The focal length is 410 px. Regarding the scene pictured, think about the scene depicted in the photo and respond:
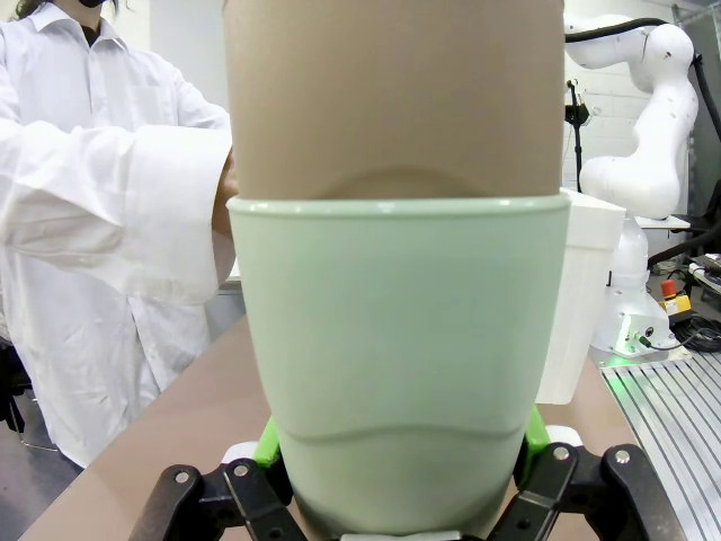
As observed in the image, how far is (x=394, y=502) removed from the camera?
0.08 metres

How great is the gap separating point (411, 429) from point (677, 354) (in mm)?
906

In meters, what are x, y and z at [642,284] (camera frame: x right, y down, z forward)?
(0.577, 0.015, 0.701)

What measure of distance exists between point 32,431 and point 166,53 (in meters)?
2.22

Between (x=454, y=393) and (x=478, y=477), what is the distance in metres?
0.03

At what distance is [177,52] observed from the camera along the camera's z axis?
182.3 centimetres

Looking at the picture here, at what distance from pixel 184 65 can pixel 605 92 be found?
315.0cm

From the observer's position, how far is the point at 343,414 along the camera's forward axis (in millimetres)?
74

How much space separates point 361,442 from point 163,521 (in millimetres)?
49

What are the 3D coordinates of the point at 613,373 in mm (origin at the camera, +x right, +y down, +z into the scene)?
(488, 186, 672)

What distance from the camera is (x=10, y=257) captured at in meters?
0.42

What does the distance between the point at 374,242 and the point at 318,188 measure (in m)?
0.01

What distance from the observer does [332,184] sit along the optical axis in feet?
0.20

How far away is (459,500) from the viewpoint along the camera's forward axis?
0.08 meters

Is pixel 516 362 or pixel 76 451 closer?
pixel 516 362

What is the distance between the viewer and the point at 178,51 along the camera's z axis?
1.83 m

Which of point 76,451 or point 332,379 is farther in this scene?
point 76,451

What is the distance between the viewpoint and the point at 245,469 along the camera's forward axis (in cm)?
9.7

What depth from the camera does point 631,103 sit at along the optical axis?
2.75 metres

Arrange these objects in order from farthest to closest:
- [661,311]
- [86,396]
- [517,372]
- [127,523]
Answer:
1. [661,311]
2. [86,396]
3. [127,523]
4. [517,372]

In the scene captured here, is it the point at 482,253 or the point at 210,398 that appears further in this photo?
the point at 210,398

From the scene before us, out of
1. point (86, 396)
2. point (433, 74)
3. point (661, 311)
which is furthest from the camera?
point (661, 311)

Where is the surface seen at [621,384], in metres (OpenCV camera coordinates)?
(0.486, 0.201, 0.639)
